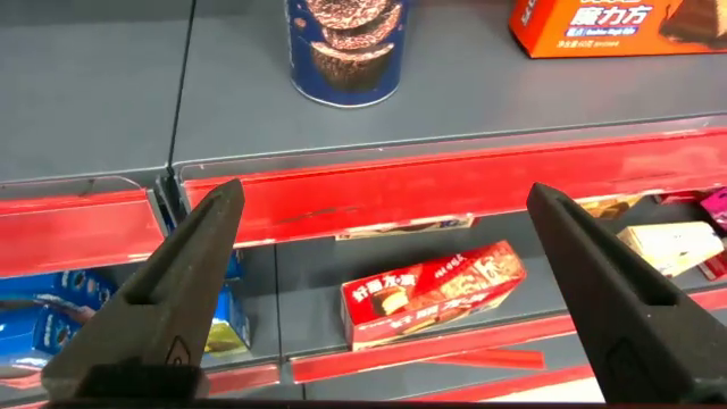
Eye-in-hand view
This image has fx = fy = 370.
**From the camera's point of view, is the spot at pixel 334,281 more than 1000 mm away? Write 1 for yes and 0 for no.**
0

**dist the spot at pixel 334,281 to the spot at pixel 374,268?**
around 65 mm

**I'd like to know which is nearer the camera: the spot at pixel 592,115 or the spot at pixel 523,318.**
the spot at pixel 592,115

